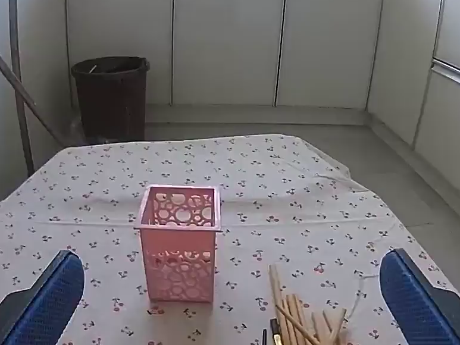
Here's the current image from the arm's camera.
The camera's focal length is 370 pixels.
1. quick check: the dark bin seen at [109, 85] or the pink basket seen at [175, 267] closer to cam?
The pink basket, it seems.
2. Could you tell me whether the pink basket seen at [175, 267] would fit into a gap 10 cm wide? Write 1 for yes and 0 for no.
1
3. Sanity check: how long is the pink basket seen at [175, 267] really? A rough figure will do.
It measures roughly 12 cm.
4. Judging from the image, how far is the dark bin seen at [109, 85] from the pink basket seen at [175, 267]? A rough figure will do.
approx 83 cm
